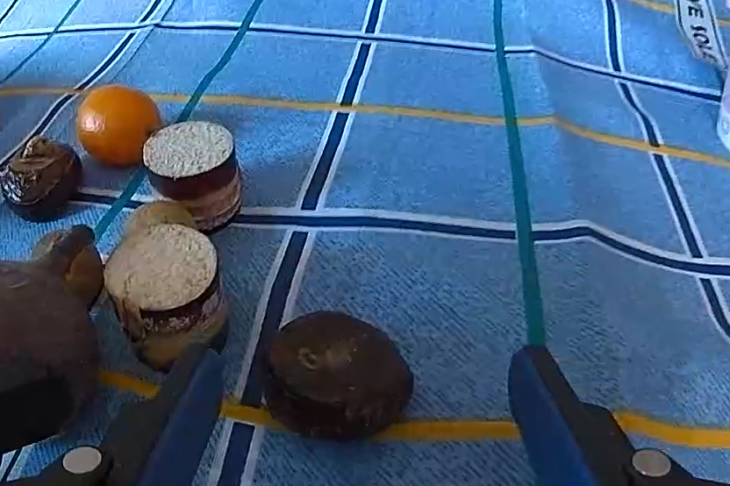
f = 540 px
(1) Given the dark brown round fruit located at (x=339, y=377), is the tiny orange located at (x=115, y=120) left or right of it in the image? Return JSON.
Solution: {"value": "left"}
(2) The tiny orange located at (x=115, y=120) doesn't move. Which direction in the frame, up or down, does the dark brown round fruit located at (x=339, y=377) have to travel to reach it? Return JSON.
Solution: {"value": "up"}
(3) If the fingers spread to 2cm, is the dark brown round fruit located at (x=339, y=377) narrow enough for them? Return JSON.
Solution: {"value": false}
